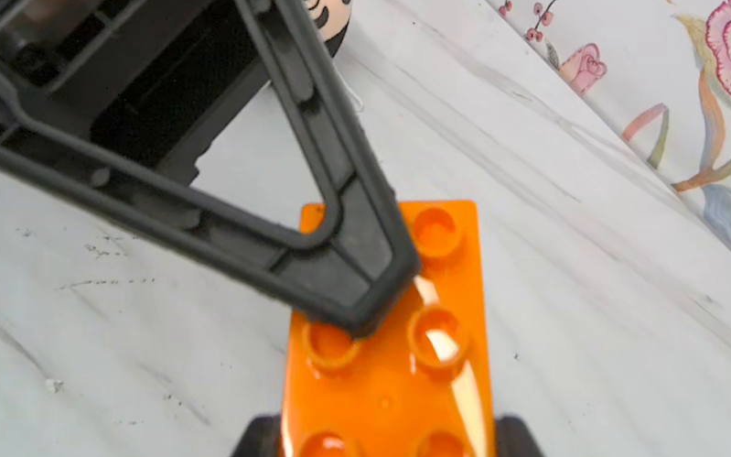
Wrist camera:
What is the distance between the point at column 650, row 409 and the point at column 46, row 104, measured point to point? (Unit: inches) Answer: approximately 15.9 in
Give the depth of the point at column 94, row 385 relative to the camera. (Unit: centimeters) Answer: approximately 30.5 cm
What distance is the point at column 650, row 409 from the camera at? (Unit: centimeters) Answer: approximately 40.4 cm
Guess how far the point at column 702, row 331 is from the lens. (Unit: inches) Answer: approximately 18.4 in
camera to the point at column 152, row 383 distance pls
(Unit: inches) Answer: approximately 12.4 in
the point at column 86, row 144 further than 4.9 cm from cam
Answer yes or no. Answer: yes
